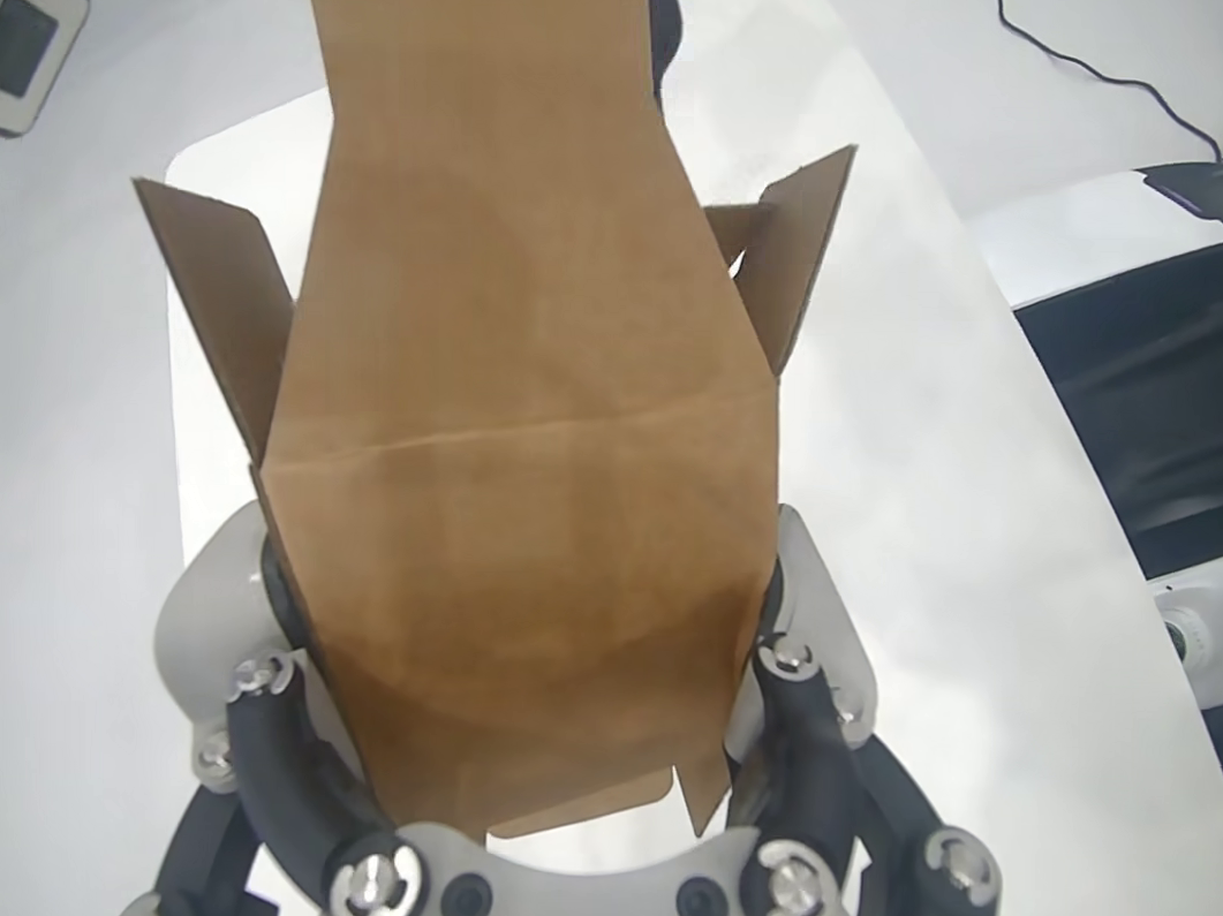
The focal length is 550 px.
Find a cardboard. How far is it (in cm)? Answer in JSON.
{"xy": [514, 454], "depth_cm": 7.7}
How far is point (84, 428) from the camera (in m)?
1.234
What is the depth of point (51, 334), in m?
1.321
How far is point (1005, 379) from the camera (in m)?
0.334
